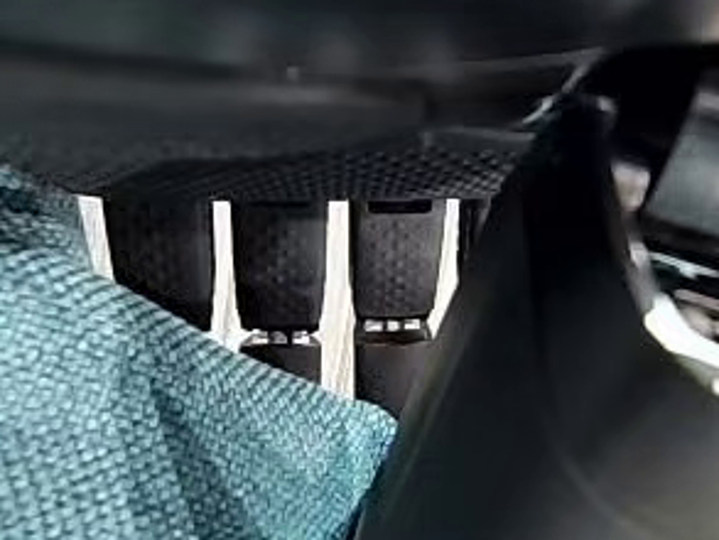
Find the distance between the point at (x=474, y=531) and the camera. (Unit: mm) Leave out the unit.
67
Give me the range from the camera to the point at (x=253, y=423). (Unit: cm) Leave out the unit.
8.7
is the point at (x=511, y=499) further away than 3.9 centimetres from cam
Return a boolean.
True
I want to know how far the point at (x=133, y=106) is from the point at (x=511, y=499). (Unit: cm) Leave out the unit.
4.8
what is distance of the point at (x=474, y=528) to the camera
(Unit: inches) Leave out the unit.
2.7
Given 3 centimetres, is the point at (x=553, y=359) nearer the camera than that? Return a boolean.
False
